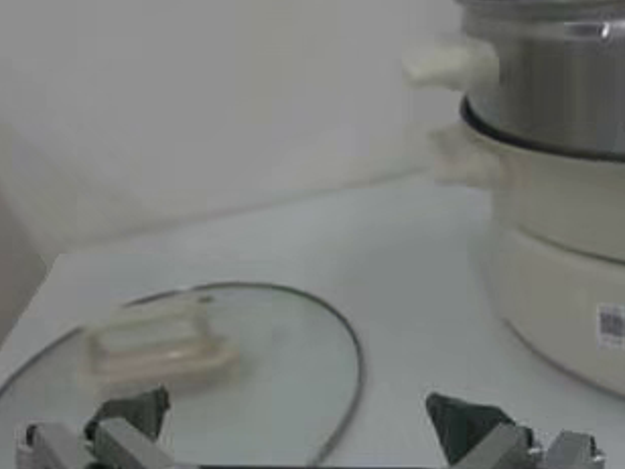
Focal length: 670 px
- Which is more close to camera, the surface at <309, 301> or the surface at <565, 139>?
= surface at <565, 139>
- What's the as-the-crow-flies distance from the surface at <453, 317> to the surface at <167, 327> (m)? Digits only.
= 0.204
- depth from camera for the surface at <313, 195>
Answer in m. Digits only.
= 0.742
